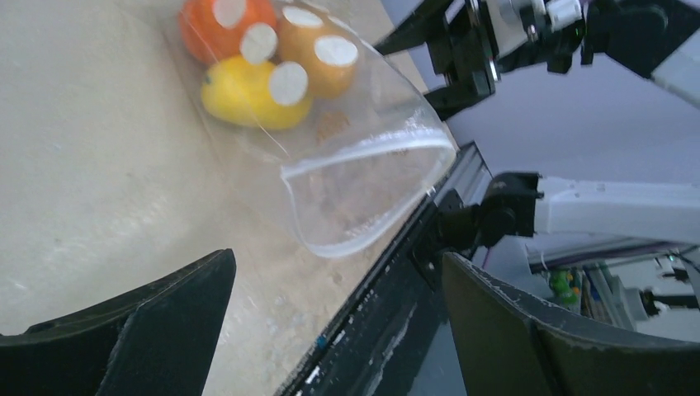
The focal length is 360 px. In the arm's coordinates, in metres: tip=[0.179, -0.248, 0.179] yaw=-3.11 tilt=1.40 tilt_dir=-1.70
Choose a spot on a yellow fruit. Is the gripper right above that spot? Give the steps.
Yellow fruit: pixel (256, 95)
Spot straight below the gripper: (181, 312)
Error right in the picture ≈ -0.010 m (measured parallel to the ground, though from here the point appears right of the landing spot)
Error up in the picture ≈ 0.144 m
Picture right, in the arm's axes = (cos(yaw), sin(yaw)) = (cos(-3.11), sin(-3.11)) = (-1.000, -0.032)
Picture up, in the arm's axes = (-sin(yaw), cos(yaw)) = (0.032, -1.000)
Move = error right · picture right + error up · picture up = -0.010 · (-1.000, -0.032) + 0.144 · (0.032, -1.000) = (0.015, -0.144) m
Target = tip + move = (0.179, -0.248) + (0.015, -0.144) = (0.194, -0.392) m
Length of the move = √(0.015² + (-0.144)²) = 0.145 m
Lined up (within 0.02 m)? 0.145 ≥ 0.02, so no
